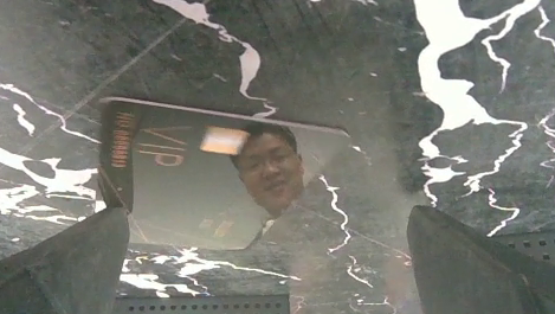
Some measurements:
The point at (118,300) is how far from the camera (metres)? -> 0.245 metres, roughly.
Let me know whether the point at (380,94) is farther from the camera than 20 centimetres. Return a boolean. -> false
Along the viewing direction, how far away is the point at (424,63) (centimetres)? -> I'd estimate 9.5 centimetres.
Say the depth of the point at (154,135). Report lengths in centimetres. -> Roughly 11.3 centimetres.
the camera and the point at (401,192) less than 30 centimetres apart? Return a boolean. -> true
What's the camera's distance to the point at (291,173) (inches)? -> I'd say 5.2 inches.
